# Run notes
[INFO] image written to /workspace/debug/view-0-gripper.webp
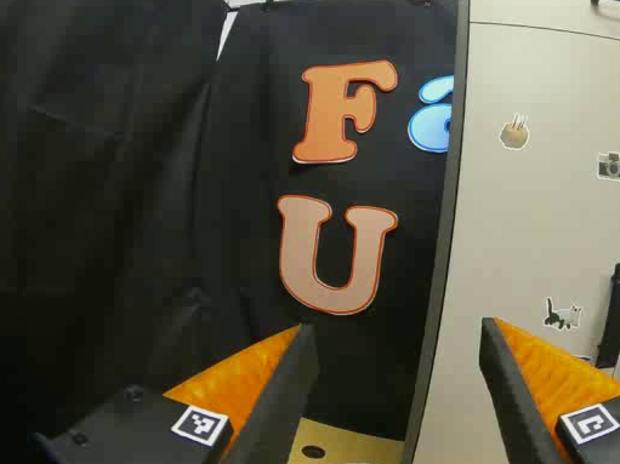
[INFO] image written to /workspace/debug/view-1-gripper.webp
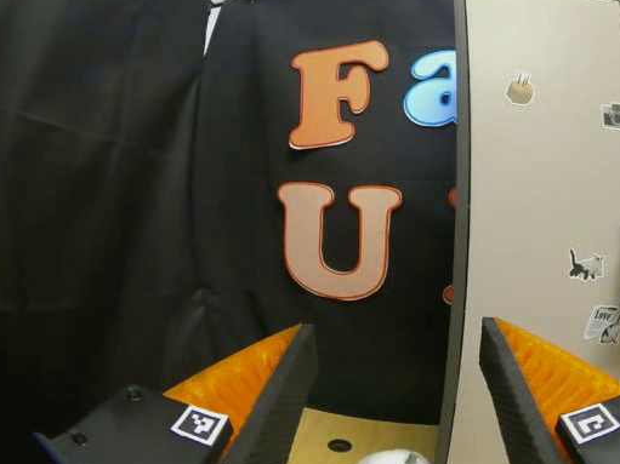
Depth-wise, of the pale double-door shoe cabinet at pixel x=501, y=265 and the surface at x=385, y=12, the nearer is the pale double-door shoe cabinet at pixel x=501, y=265.
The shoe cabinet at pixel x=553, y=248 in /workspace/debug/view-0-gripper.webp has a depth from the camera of 0.380 m.
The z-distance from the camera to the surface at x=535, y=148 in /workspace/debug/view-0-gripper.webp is 0.390 m.
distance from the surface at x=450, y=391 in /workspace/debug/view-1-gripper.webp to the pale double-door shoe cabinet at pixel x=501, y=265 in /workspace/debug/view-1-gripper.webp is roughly 0.206 m
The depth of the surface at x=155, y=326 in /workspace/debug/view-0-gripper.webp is 1.310 m.
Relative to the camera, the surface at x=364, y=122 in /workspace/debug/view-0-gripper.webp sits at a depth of 1.056 m.
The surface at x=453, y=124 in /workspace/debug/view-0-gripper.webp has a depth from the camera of 0.442 m.
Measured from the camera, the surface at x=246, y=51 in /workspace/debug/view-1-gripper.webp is 1.245 m away.
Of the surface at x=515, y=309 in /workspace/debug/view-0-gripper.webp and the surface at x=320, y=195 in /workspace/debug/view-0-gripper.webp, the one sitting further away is the surface at x=320, y=195 in /workspace/debug/view-0-gripper.webp.
